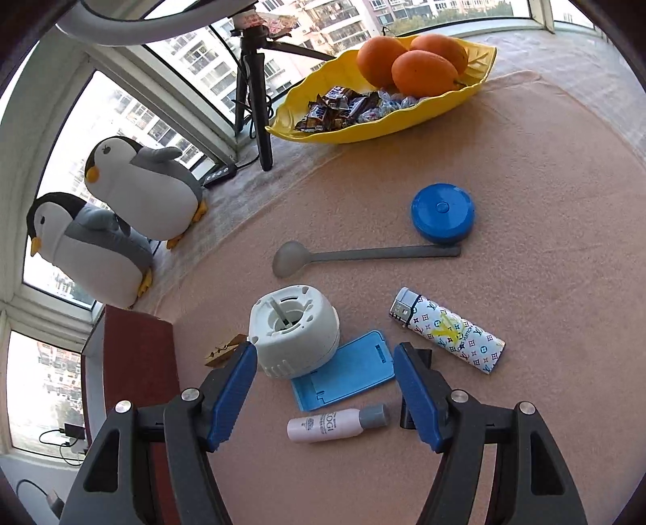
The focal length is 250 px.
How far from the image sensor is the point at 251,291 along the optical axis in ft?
0.78

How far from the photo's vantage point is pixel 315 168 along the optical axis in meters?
0.26

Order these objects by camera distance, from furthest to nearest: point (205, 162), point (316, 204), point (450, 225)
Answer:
point (205, 162) > point (316, 204) > point (450, 225)

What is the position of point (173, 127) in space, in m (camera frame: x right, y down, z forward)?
(-0.227, -0.230, 0.270)

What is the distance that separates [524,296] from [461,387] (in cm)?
7.5

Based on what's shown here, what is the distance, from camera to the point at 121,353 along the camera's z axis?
0.646 ft

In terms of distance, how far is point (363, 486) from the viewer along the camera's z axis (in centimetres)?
13.3

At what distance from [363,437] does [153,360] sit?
9.67 inches

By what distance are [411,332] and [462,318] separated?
0.120ft

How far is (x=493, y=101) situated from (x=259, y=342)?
33.6cm

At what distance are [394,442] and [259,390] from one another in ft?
0.40

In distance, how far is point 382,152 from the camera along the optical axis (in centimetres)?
22.1

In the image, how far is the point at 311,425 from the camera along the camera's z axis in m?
0.15

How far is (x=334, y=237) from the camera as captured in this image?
0.21m

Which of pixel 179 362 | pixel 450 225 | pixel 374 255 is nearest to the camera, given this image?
pixel 450 225

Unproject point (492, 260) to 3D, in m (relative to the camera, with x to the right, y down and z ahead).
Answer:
(0.119, -0.014, 0.146)

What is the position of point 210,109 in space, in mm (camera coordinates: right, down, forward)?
(-177, -268, 292)

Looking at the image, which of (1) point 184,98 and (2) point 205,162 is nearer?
(1) point 184,98

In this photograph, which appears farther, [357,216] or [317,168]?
[317,168]

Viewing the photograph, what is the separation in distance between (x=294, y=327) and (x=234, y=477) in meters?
0.18

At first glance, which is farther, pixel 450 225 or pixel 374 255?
pixel 374 255

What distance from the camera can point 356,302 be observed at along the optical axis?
18.5 centimetres

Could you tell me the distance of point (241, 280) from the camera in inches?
9.80
